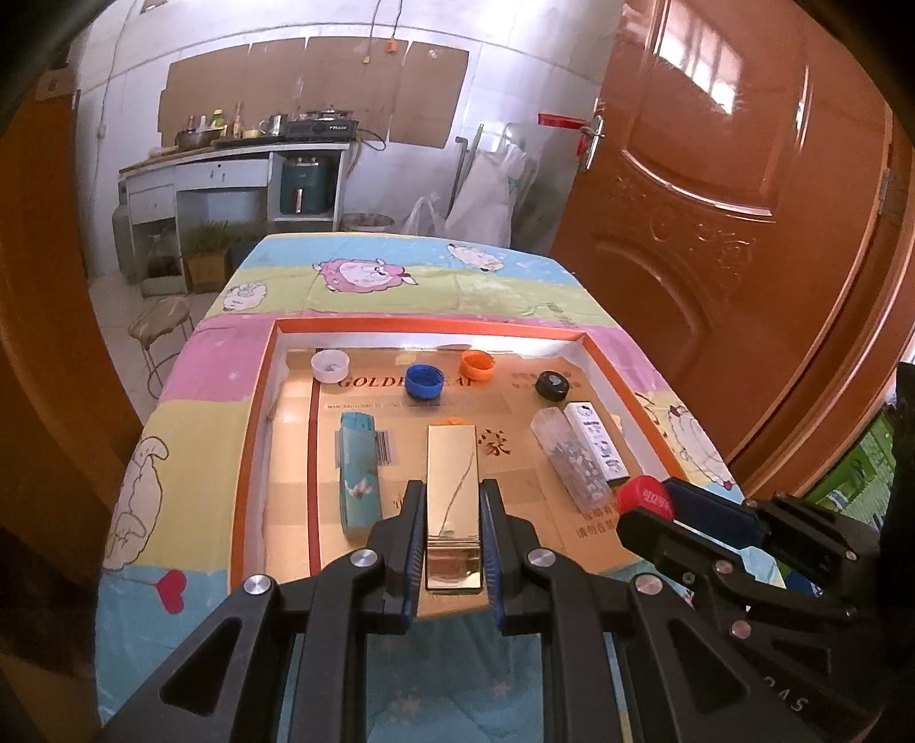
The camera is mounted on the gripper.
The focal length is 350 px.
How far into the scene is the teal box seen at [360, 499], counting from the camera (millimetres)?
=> It's about 185 mm away.
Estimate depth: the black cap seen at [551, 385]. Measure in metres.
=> Roughly 0.296 m from the viewpoint.
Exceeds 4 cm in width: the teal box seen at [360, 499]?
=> No.
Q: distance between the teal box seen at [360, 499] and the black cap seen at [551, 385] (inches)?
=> About 7.4 in, straight-line.
